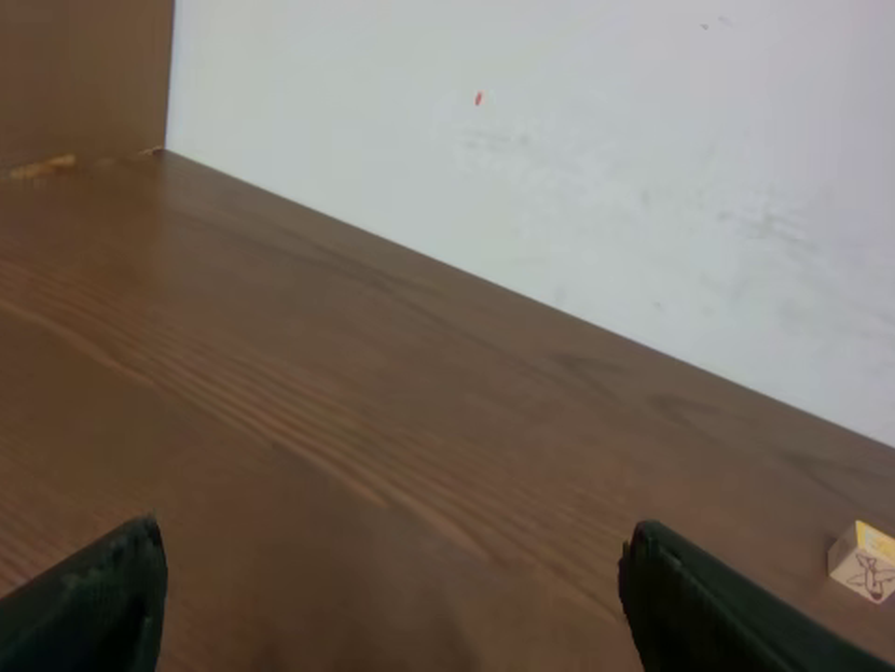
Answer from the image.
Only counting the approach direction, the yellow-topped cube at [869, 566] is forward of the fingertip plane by 19.2 centimeters.
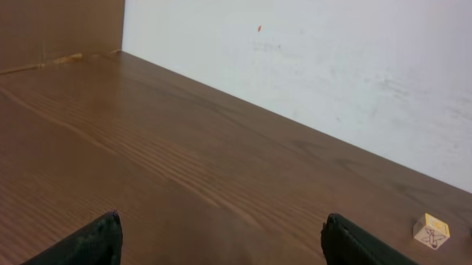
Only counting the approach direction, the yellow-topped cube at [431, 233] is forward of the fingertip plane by 19.2 centimeters.
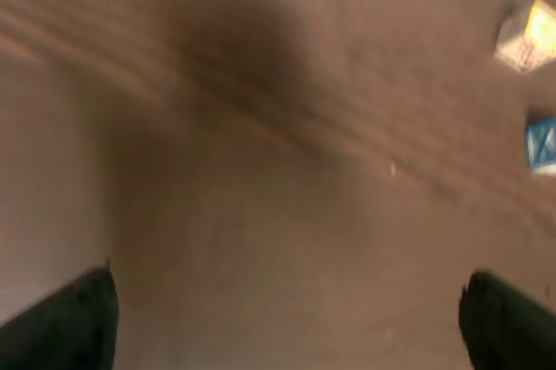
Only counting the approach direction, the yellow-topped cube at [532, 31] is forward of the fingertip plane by 22.8 centimeters.
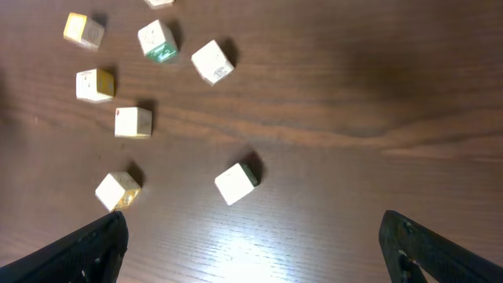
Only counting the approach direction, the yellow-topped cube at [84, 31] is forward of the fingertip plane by 27.2 centimeters.
